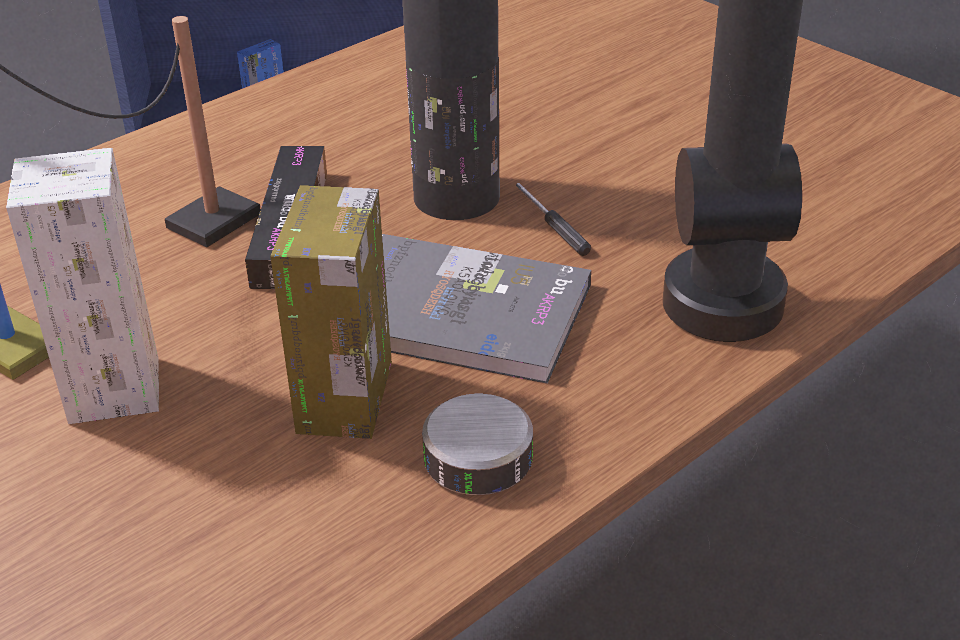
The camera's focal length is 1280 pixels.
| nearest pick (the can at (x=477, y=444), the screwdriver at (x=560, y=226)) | The can |
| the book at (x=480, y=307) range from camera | 113.0 centimeters |
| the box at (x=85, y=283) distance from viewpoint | 96.7 centimeters |
